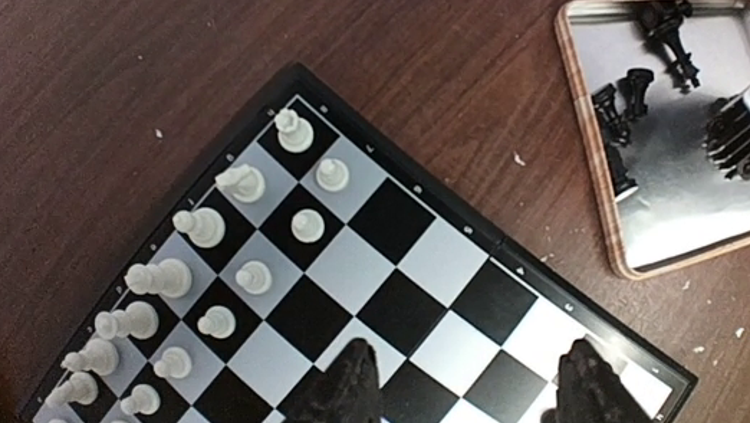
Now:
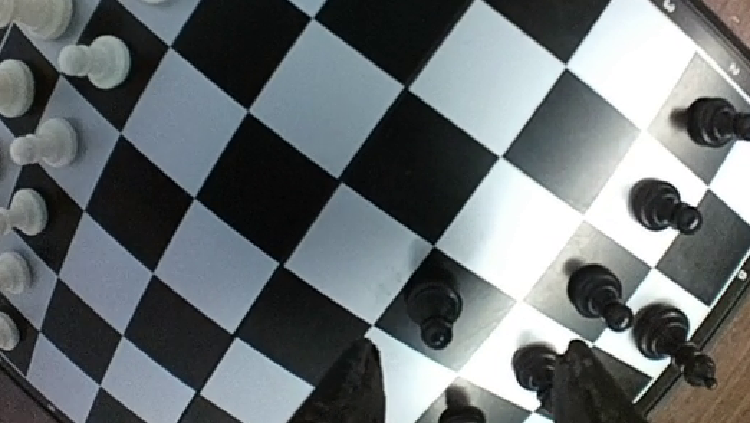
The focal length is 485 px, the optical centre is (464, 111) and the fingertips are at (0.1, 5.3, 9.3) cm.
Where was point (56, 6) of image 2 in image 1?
[183, 278]
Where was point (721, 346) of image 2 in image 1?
out of view
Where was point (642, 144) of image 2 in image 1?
[549, 389]
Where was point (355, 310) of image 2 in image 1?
out of view
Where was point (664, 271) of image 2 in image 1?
out of view
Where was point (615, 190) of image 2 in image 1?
[532, 415]
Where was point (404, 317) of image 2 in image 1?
out of view
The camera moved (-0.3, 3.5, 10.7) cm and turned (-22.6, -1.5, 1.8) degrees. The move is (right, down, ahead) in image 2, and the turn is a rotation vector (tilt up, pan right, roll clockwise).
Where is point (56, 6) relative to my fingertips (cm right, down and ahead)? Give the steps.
Match in image 1: (183, 278)
Lens distortion: too large to triangulate
Estimated depth ≈ 11.1 cm
Right of the camera ≈ -12.7 cm
Down from the camera ≈ -3.2 cm
From the fingertips = (right, down, depth) − fingertips = (-12.7, -3.2, 11.1) − (0.1, 5.3, 9.3) = (-12.8, -8.5, 1.8) cm
Between the fingers? no
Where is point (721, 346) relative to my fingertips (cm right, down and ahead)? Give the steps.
Match in image 1: out of view, so can't triangulate
Estimated depth ≈ 16.6 cm
Right of the camera ≈ 10.7 cm
Down from the camera ≈ 9.7 cm
From the fingertips = (right, down, depth) − fingertips = (10.7, 9.7, 16.6) − (0.1, 5.3, 9.3) = (10.6, 4.4, 7.3) cm
Between the fingers? no
